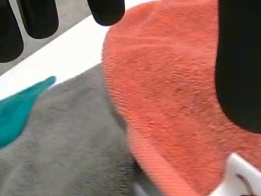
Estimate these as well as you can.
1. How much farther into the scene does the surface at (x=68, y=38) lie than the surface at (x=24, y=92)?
~14.1 centimetres
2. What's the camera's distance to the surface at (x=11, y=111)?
~41.1 centimetres
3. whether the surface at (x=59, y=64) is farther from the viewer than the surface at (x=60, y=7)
no
